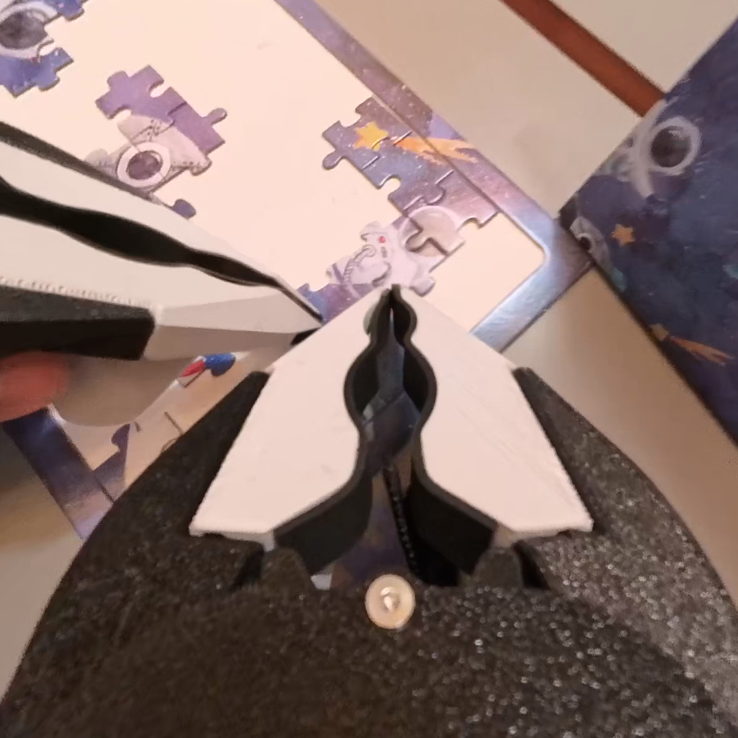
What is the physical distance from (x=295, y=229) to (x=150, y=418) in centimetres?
9.3

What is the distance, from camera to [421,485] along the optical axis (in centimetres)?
7.3

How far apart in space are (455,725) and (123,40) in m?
0.277

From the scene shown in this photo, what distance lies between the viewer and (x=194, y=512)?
0.230 feet

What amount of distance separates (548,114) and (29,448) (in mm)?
254

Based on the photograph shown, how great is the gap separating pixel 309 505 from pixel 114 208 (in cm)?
10.5

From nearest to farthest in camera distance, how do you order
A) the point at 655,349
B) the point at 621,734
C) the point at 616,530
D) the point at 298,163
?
the point at 621,734 → the point at 616,530 → the point at 655,349 → the point at 298,163

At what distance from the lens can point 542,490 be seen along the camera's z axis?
0.227 feet

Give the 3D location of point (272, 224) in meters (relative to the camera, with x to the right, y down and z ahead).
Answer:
(-0.040, -0.062, 0.177)

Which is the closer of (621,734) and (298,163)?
(621,734)

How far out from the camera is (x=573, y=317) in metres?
0.165

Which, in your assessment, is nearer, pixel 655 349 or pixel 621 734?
pixel 621 734

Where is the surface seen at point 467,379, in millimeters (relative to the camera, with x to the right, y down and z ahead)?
(22, 2, 92)

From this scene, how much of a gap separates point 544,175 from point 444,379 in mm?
137

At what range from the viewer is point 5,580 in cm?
15.8

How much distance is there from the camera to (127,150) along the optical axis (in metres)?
0.186

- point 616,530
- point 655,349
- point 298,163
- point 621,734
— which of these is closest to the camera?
point 621,734

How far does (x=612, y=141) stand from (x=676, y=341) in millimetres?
97

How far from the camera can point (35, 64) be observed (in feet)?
0.639

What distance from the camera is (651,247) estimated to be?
0.143 metres

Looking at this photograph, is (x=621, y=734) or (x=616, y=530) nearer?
(x=621, y=734)

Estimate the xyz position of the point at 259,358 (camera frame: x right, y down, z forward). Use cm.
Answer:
(-4.2, -0.5, 16.8)

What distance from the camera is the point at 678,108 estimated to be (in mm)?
114
